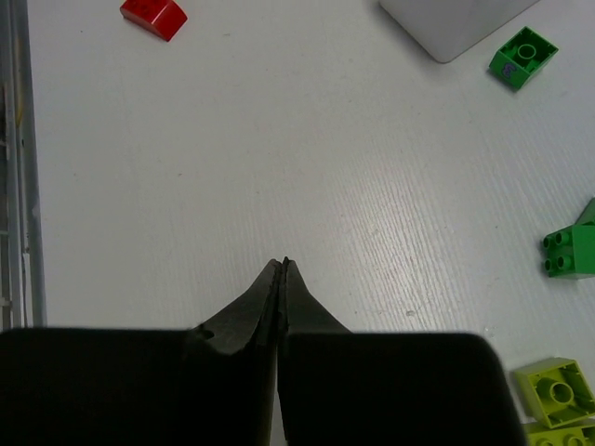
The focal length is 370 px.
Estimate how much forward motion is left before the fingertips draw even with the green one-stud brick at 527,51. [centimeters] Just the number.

20.7

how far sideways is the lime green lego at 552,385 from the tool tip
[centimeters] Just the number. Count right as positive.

+16.7

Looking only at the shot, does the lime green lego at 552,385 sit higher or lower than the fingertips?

Lower.

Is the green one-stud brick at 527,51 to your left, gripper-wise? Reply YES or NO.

NO.

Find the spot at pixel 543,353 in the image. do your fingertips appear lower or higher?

Higher.

